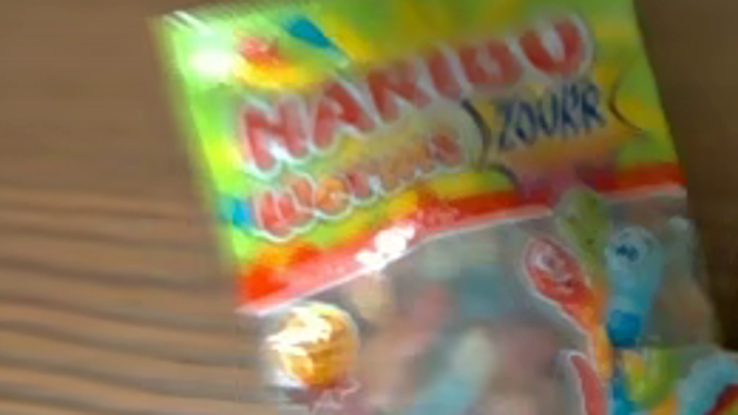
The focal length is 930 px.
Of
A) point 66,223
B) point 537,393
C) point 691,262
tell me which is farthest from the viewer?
point 66,223

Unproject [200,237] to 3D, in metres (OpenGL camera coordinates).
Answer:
(-0.053, -0.009, -0.292)

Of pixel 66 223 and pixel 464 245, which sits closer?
pixel 464 245

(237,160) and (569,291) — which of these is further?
(237,160)

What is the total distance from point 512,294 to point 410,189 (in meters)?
0.041

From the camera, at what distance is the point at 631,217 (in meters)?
0.272

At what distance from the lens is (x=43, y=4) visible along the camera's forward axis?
304mm

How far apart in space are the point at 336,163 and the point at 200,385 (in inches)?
3.12

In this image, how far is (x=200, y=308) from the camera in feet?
0.950

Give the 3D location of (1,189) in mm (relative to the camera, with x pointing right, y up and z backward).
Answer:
(-120, 6, -297)

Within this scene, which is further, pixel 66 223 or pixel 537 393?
pixel 66 223

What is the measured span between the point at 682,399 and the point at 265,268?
0.121 meters

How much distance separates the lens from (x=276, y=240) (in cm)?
27.7

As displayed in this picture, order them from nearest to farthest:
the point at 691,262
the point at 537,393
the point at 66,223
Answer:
the point at 537,393, the point at 691,262, the point at 66,223

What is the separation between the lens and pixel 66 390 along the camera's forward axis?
288 mm

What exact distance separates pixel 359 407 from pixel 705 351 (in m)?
0.097

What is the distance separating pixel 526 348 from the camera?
0.843ft

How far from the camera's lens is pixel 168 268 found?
0.956 ft

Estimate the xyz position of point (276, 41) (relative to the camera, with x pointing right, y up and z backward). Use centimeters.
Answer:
(-3.0, 5.4, -29.3)

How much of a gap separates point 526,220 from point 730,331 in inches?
2.80

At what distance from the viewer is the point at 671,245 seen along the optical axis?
0.273m

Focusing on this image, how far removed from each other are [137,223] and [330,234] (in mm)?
66

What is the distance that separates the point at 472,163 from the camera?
0.896 feet
